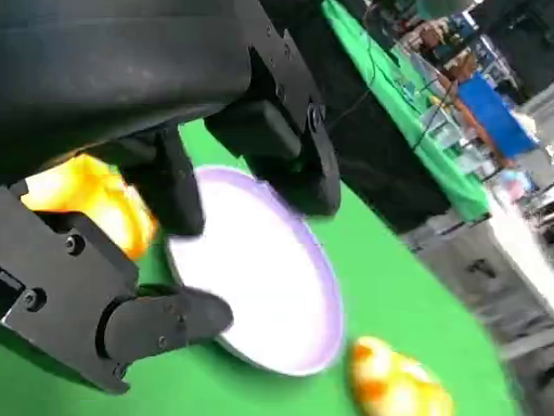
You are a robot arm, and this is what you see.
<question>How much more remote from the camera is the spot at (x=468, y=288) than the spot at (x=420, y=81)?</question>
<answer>Close to 1972 mm.</answer>
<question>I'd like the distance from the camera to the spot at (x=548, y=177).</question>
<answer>1410 mm from the camera.</answer>
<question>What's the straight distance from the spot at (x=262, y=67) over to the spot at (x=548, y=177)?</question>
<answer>Around 1559 mm, point to point.</answer>
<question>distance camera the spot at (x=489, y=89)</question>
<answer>Somewhere near 1104 mm.</answer>
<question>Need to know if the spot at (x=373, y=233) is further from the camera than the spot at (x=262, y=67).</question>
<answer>yes</answer>
